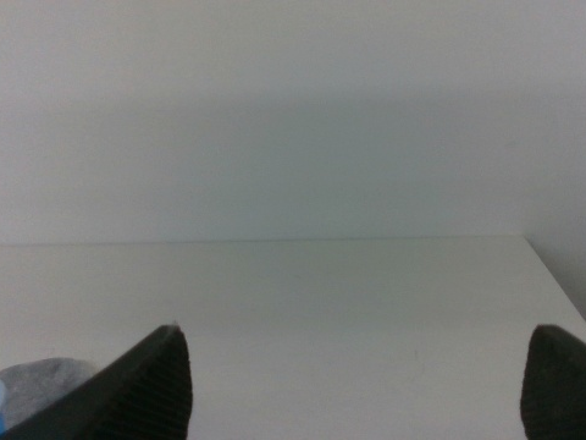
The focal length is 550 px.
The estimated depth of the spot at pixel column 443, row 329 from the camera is 47.6 centimeters.
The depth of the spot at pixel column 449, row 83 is 58.5 centimeters.
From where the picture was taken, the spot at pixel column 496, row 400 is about 38.7 centimeters away.
